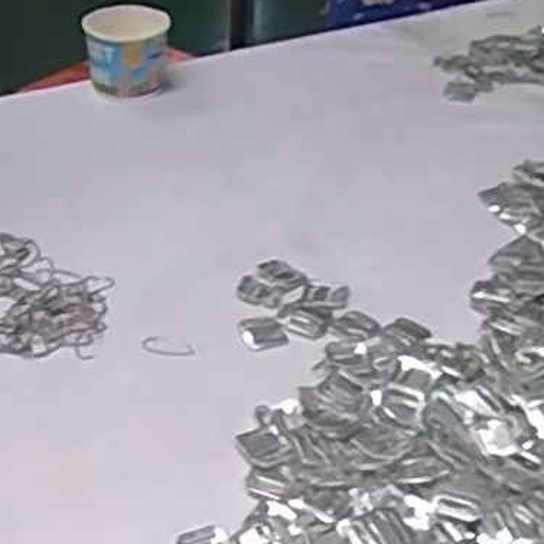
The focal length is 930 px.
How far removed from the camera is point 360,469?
0.575m

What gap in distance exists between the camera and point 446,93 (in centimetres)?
103.8

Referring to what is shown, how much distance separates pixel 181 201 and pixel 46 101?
256 millimetres

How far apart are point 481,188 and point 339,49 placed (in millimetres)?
333

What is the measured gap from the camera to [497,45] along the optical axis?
1148 mm

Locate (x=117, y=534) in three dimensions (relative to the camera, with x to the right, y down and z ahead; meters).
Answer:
(-0.089, 0.152, 0.524)

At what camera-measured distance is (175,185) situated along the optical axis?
864mm

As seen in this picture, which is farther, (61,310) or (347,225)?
(347,225)

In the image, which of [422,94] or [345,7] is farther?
[345,7]

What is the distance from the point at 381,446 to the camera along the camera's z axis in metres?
0.593

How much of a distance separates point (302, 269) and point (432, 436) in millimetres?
205

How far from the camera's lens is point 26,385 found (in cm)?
63.2

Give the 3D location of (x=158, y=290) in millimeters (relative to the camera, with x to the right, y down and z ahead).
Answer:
(-90, 15, 725)

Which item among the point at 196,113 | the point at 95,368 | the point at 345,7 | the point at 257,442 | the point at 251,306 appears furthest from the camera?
the point at 345,7

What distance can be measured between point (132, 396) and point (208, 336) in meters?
0.088

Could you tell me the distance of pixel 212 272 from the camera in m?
0.745

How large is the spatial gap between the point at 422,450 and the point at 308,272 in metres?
0.210

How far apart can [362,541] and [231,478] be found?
0.295ft

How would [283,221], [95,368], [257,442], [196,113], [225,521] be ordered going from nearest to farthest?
[225,521] < [257,442] < [95,368] < [283,221] < [196,113]

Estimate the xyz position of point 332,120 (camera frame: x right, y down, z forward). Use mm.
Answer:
(62, -157, 985)

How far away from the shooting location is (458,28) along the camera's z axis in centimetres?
121.1

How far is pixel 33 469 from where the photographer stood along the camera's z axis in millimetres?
563

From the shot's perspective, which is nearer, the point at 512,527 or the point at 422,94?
the point at 512,527
